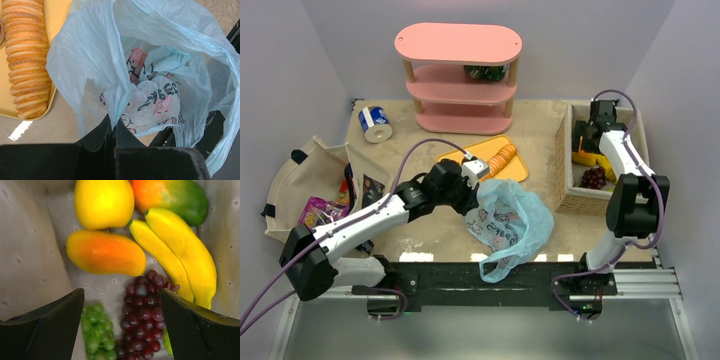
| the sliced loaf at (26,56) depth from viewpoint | 22.3 cm. |
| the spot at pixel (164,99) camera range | 24.9 cm. |
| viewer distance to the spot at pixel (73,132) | 27.0 cm. |
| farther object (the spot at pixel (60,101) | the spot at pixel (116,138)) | The spot at pixel (60,101). |
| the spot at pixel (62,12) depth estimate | 26.3 cm. |
